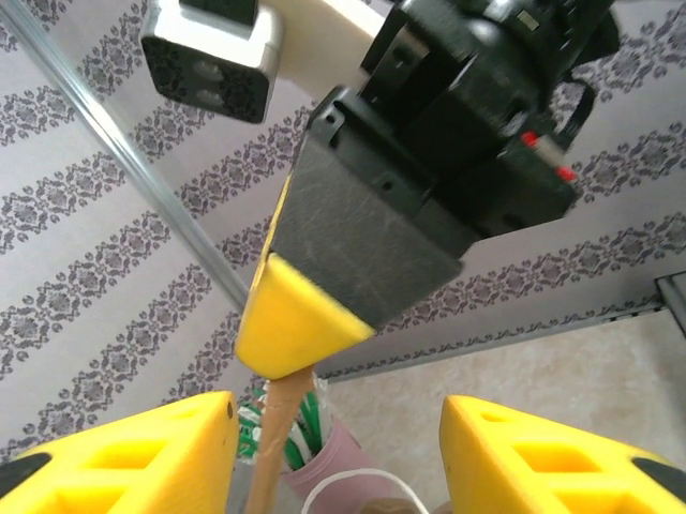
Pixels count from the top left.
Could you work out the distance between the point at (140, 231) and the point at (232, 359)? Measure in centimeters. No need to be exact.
31 cm
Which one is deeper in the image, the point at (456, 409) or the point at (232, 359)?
The point at (232, 359)
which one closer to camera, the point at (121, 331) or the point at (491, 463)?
The point at (491, 463)
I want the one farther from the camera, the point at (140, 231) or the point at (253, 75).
The point at (140, 231)
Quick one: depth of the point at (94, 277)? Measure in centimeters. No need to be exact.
70 cm
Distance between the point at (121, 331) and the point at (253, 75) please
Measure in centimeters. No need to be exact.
69 cm
